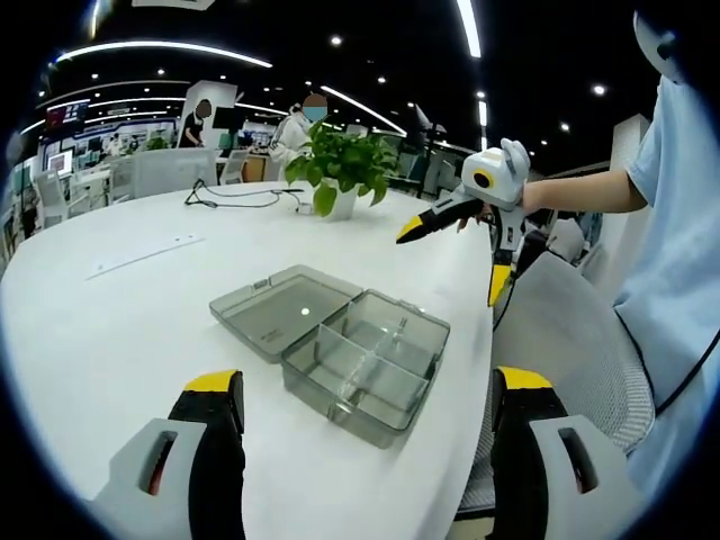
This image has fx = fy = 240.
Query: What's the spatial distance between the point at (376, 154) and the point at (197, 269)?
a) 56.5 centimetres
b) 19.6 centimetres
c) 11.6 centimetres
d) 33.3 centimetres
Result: a
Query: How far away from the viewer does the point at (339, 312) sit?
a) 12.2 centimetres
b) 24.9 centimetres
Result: b
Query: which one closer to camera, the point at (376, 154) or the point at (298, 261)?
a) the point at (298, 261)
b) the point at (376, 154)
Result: a
